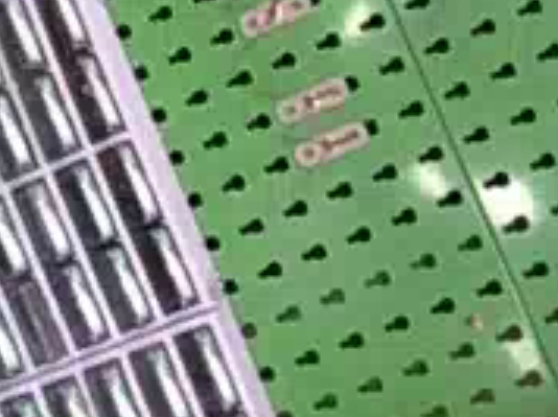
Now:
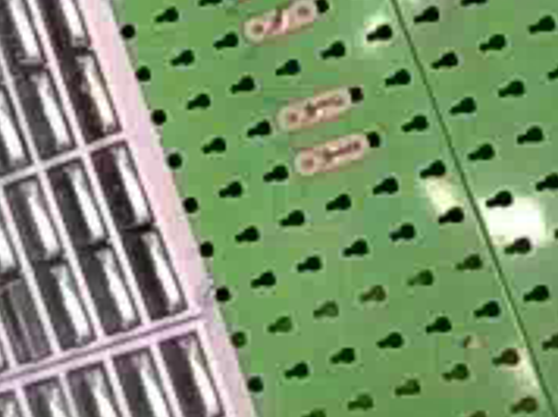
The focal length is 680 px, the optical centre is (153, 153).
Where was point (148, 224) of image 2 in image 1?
[157, 221]
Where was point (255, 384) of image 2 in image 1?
[267, 373]
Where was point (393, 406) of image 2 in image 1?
[402, 387]
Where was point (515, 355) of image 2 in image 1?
[518, 331]
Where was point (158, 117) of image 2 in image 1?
[158, 115]
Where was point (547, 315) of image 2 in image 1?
[547, 290]
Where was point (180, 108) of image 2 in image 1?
[179, 105]
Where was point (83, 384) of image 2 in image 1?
[100, 382]
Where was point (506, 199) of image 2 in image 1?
[503, 179]
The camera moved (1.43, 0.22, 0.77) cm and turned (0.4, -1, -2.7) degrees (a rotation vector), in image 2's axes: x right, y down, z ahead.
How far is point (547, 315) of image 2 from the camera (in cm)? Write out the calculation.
Match in image 1: (547, 290)
Lens distortion: small
Without the rotation = (547, 290) rotated by (-0.4, 1, 2.7) degrees = (557, 315)
Disparity in x = 557 - 547 = 10 px
Pixels from centre = 557 - 153 = 404 px
Depth = (focal length * move right - pixels from centre * move ahead) / disparity = (680 * 1.43 - 404 * 0.77) / 10 = (972.4 - 311.08) / 10 = 661.32 / 10 = 66.1 cm
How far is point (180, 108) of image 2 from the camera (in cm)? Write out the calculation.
Match in image 1: (179, 105)
Lens distortion: small
Without the rotation = (179, 105) rotated by (-0.4, 1, 2.7) degrees = (193, 111)
Disparity in x = 193 - 180 = 13 px
Pixels from centre = 193 - 153 = 40 px
Depth = (focal length * move right - pixels from centre * move ahead) / disparity = (680 * 1.43 - 40 * 0.77) / 13 = (972.4 - 30.8) / 13 = 941.6 / 13 = 72.4 cm
